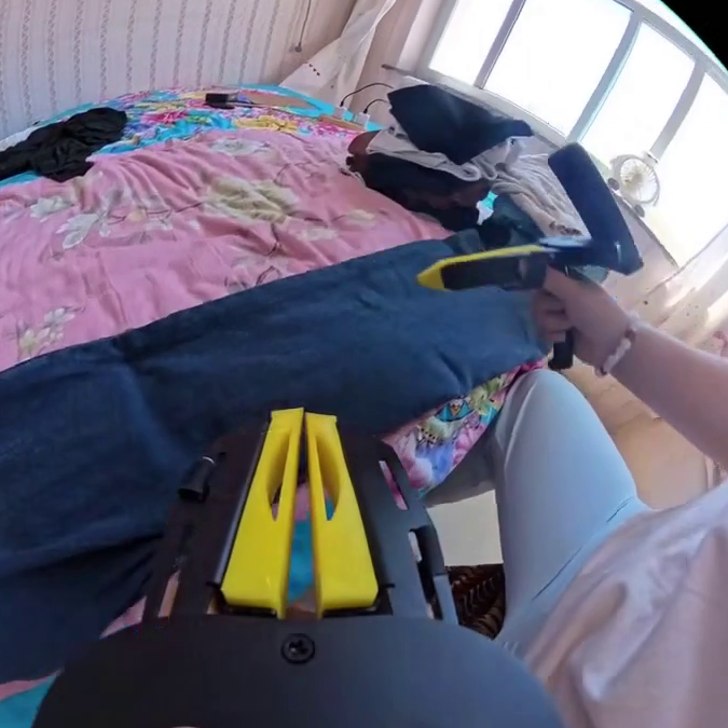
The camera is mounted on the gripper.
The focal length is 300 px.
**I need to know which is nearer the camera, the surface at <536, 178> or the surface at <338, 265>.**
Going with the surface at <338, 265>.

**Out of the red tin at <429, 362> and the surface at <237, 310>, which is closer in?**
I'd need a view that shows the red tin, and this one doesn't.

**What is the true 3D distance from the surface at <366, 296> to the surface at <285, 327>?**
The distance is about 12.6 centimetres.

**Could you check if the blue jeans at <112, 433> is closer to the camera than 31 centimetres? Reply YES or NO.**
YES.

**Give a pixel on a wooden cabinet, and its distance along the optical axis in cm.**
I'd need a view that shows the wooden cabinet, and this one doesn't.

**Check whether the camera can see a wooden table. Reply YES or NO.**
NO.

